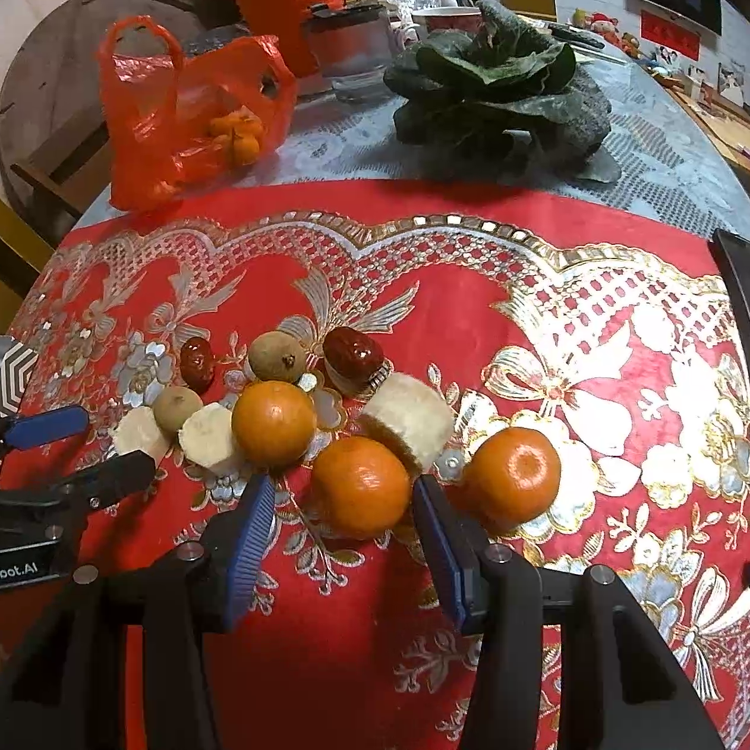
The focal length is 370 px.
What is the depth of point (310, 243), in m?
0.207
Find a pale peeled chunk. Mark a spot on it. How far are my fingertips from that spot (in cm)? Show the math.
Where the fingertips would meet: at (342, 487), depth ≈ 12.9 cm
Pale peeled chunk: at (407, 416), depth ≈ 11.5 cm
Ahead = object depth − fingertip depth = 11.5 − 12.9 = -1.4 cm
Right of the fingertips ≈ 2.0 cm
Down from the fingertips ≈ -2.7 cm
Distance = √(ahead² + right² + down²) = √((-1.4)² + 2.0² + (-2.7)²) = 3.6 cm
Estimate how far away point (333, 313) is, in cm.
17.9
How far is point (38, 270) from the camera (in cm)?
65.0
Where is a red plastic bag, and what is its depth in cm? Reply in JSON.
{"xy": [160, 101], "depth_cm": 17.7}
